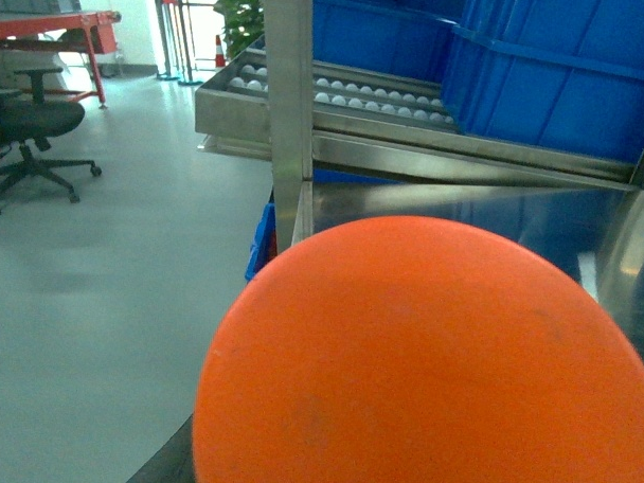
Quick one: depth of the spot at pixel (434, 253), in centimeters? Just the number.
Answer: 7.6
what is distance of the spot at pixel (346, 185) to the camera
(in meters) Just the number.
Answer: 0.697
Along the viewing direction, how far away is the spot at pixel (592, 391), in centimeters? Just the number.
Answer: 6.0
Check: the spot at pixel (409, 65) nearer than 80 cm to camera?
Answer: No.
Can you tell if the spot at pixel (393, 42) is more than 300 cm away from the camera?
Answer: No.
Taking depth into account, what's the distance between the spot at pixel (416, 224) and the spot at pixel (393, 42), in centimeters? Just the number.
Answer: 118.3
